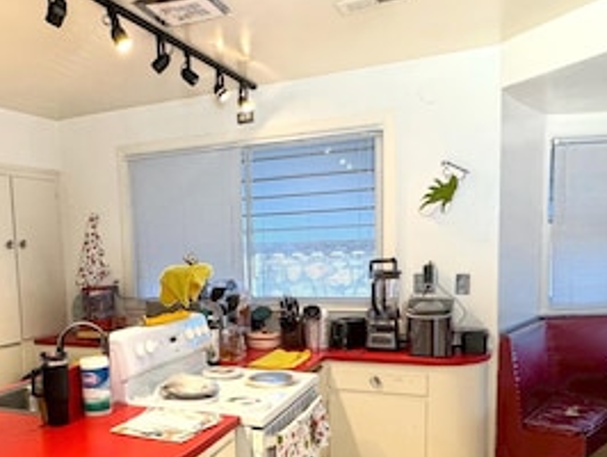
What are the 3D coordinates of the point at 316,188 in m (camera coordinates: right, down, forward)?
(0.03, -0.22, 3.76)

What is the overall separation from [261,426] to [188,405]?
29 cm

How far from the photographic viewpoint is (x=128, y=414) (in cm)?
188

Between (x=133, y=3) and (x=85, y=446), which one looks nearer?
(x=85, y=446)

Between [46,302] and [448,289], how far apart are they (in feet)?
8.62

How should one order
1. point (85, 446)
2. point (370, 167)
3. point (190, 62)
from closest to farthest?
point (85, 446) → point (190, 62) → point (370, 167)

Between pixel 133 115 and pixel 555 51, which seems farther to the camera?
pixel 133 115

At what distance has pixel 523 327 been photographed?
378 cm

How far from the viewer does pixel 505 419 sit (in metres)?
3.37

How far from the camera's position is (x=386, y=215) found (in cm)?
356

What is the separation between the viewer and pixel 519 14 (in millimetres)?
2986

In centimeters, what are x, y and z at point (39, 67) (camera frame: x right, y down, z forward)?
(-140, -84, 296)

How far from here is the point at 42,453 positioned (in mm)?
1486

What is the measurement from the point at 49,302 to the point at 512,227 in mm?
3004

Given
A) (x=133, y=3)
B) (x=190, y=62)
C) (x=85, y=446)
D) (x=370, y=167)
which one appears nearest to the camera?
(x=85, y=446)

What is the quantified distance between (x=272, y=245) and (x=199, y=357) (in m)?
1.31

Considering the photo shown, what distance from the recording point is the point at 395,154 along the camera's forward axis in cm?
355

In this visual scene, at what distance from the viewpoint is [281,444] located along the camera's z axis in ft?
6.66

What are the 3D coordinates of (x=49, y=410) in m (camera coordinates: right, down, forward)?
(-0.84, 0.60, 1.71)

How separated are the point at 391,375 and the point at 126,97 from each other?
2.35m

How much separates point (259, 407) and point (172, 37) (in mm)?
1731

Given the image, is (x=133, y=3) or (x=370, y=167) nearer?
(x=133, y=3)

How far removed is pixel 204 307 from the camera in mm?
3239
